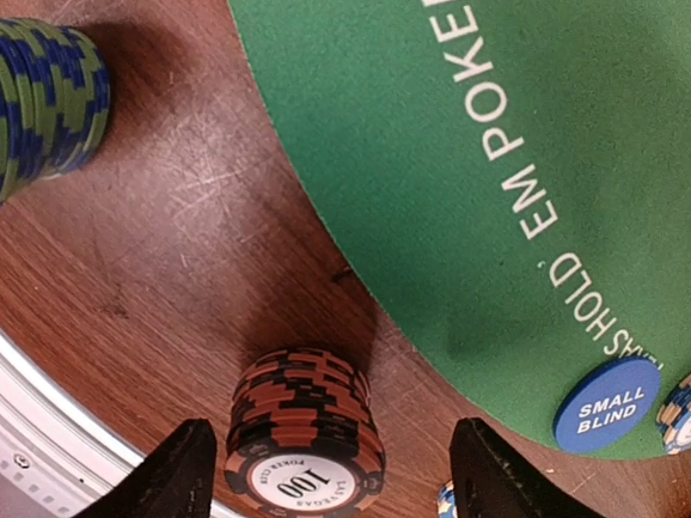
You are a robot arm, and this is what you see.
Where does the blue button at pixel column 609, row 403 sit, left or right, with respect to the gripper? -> Right.
